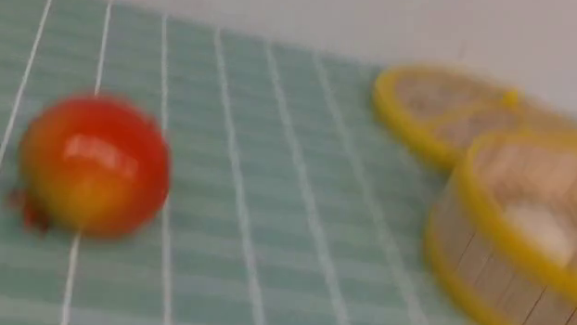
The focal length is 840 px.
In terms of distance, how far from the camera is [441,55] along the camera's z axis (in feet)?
2.32

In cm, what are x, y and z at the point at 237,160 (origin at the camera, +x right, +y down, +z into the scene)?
(-2.9, -0.1, 48.8)

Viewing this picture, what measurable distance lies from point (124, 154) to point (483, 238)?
17.4 cm

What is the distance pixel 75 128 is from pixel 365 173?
8.58 inches

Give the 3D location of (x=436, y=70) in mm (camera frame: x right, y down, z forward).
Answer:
(120, -75, 690)

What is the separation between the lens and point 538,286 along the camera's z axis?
1.249 feet

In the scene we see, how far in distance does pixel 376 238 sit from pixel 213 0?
0.28 meters

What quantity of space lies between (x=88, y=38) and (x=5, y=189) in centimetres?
20.8

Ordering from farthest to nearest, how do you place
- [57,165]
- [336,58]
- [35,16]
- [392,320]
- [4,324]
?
[336,58]
[35,16]
[392,320]
[57,165]
[4,324]

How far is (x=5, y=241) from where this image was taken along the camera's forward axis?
1.173 ft

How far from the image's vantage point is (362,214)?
474 mm

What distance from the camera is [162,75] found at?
56.2cm

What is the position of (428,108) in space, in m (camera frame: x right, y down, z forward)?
(0.104, -0.040, 0.632)

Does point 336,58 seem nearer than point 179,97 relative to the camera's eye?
No

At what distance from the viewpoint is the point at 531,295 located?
15.11 inches

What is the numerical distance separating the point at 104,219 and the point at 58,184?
2.5 cm

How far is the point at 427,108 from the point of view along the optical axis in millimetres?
632

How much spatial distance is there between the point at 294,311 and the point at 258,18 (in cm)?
34.7

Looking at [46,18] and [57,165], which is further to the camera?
[46,18]

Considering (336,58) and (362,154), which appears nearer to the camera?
(362,154)

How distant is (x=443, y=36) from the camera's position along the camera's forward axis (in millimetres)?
698

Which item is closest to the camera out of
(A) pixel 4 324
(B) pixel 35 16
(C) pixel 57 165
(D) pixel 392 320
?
(A) pixel 4 324

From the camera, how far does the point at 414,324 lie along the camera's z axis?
1.297 ft
